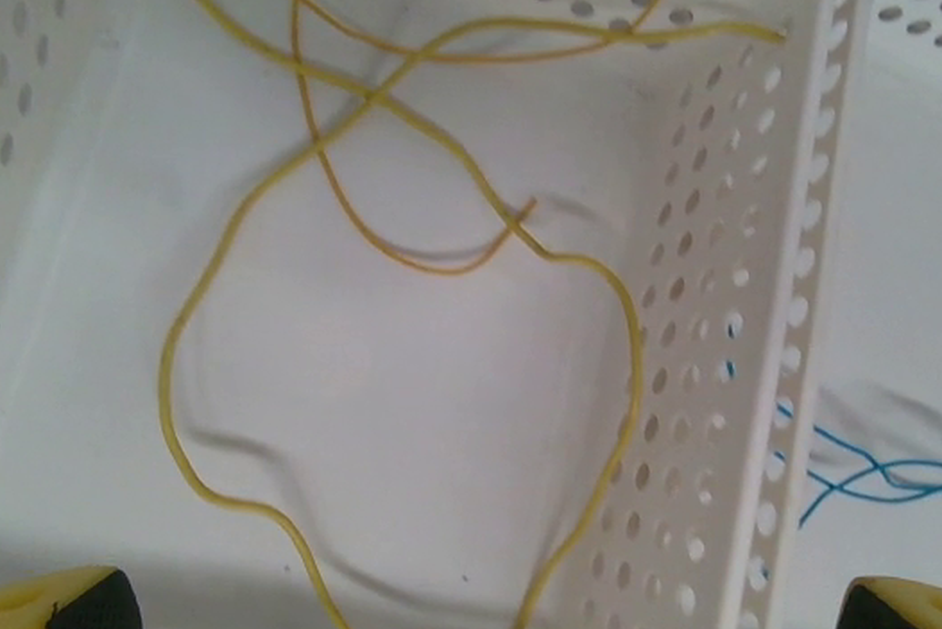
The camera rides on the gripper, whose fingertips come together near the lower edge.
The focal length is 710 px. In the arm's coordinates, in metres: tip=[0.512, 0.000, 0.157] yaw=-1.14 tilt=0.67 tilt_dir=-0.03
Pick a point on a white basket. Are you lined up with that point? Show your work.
White basket: pixel (430, 420)
Going straight down, the gripper lands at: (343, 512)
Offset right in the image ~ 0.028 m
Offset up in the image ~ 0.029 m
Image right, in the arm's axes = (cos(yaw), sin(yaw)) = (cos(-1.14), sin(-1.14)) = (0.418, -0.909)
Image up, in the arm's axes = (-sin(yaw), cos(yaw)) = (0.909, 0.418)
Move = offset right * image right + offset up * image up = 0.028 * (0.418, -0.909) + 0.029 * (0.909, 0.418) = (0.038, -0.013) m
Target = tip + move = (0.512, 0.000) + (0.038, -0.013) = (0.550, -0.013) m
Distance to move = sqrt(0.038**2 + (-0.013)**2) = 0.040 m
Lined up (within 0.02 m)? 0.040 >= 0.02, so no
